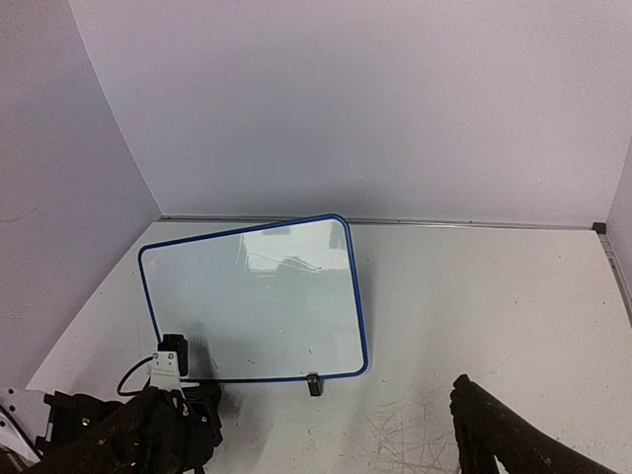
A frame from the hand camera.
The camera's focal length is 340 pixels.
closer: the point at (259, 351) or the point at (207, 198) ... the point at (259, 351)
farther from camera (the point at (419, 379) vs the point at (166, 31)) ... the point at (166, 31)
nearer item, the point at (50, 118) vs the point at (546, 282) ... the point at (546, 282)
the point at (467, 28) distance from lens ... 41.7 centimeters
